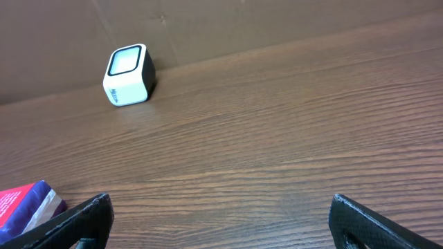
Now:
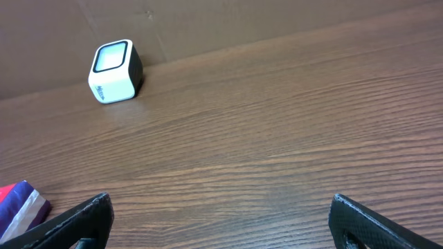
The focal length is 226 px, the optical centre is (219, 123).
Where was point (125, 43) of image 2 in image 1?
[139, 47]
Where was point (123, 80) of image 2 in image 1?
[136, 83]
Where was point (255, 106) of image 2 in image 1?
[266, 111]
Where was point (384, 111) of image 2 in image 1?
[400, 118]
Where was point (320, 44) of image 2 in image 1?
[333, 50]
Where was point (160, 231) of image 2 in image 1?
[172, 234]
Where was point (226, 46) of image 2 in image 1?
[238, 51]
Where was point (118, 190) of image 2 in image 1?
[131, 192]
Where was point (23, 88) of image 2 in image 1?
[40, 90]
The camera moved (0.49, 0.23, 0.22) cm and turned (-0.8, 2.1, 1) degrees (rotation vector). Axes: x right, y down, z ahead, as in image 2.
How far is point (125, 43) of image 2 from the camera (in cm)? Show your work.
In image 1: (139, 47)
Lens distortion: small
Corrected for the turn = (139, 47) rotated by (0.8, -2.1, -1) degrees = (128, 44)
Disparity in x = 128 - 125 = 3 px, too small to triangulate
Depth by eye ≈ 49.0 cm
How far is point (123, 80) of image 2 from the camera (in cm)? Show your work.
In image 1: (136, 83)
Lens distortion: small
Corrected for the turn = (136, 83) rotated by (0.8, -2.1, -1) degrees = (126, 81)
Disparity in x = 126 - 123 = 3 px, too small to triangulate
Depth by eye ≈ 44.6 cm
